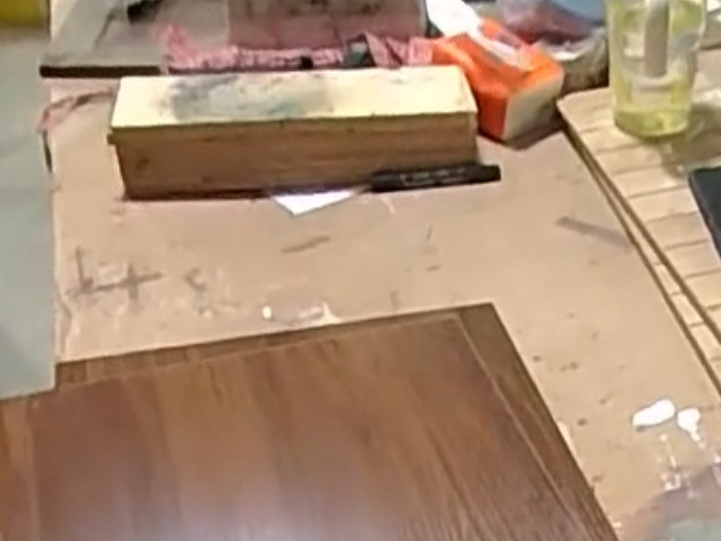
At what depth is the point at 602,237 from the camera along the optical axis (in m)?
1.040

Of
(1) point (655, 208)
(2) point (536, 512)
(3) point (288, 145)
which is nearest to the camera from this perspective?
(2) point (536, 512)

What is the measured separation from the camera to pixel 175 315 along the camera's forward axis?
969 millimetres

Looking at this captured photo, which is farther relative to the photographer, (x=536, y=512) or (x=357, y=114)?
(x=357, y=114)

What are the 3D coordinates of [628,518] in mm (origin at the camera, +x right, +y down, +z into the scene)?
(183, 171, 743)

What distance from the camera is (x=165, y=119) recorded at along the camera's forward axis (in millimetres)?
1156

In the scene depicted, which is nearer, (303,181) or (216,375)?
(216,375)

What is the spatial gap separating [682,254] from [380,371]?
322 millimetres

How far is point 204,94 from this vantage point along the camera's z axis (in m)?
1.154

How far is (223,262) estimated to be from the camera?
105.4cm

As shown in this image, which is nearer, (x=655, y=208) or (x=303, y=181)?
(x=655, y=208)

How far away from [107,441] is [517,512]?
0.925 ft

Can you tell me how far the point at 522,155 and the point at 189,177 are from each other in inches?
13.60

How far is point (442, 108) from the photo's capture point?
1.153m

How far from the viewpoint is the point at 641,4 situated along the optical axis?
105.8 centimetres

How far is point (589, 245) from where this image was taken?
102.8 cm

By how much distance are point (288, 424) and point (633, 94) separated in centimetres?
57.8

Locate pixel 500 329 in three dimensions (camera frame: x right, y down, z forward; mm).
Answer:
(110, 46, 869)

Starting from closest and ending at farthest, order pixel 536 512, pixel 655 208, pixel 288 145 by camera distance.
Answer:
pixel 536 512 < pixel 655 208 < pixel 288 145

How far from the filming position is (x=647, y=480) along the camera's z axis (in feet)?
2.519

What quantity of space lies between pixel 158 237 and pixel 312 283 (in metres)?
0.172

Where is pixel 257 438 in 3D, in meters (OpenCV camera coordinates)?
(-0.068, 0.112, 0.758)

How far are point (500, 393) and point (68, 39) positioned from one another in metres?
1.153
